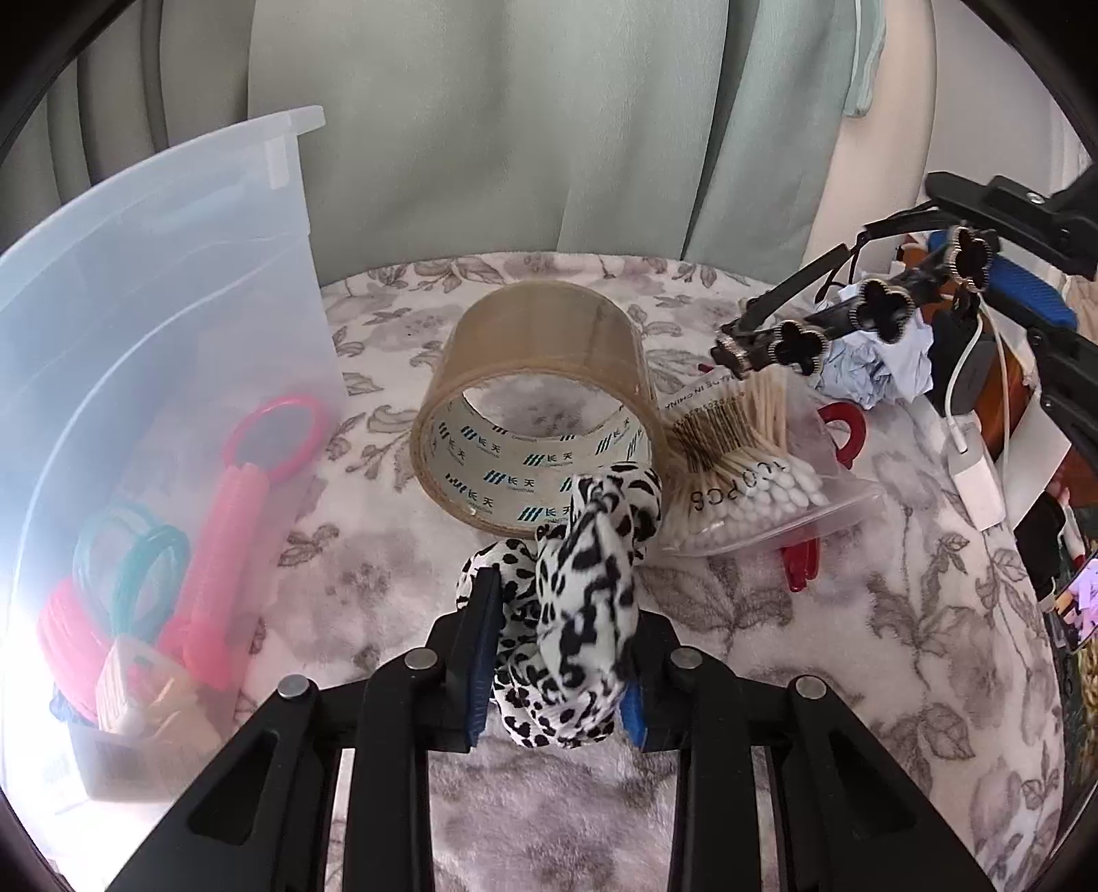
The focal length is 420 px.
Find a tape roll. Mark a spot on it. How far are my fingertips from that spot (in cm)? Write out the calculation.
Where the fingertips would meet: at (547, 582), depth ≈ 13.1 cm
Tape roll: at (501, 481), depth ≈ 17.5 cm
Forward = object depth − fingertip depth = 17.5 − 13.1 = 4.4 cm
Right of the fingertips ≈ -1.9 cm
Down from the fingertips ≈ -3.1 cm
Straight-line distance = √(forward² + right² + down²) = √(4.4² + (-1.9)² + (-3.1)²) = 5.7 cm
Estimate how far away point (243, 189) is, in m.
0.088
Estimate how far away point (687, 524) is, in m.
0.144
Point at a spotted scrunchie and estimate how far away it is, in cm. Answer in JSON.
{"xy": [569, 608], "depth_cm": 8.8}
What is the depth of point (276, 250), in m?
0.124
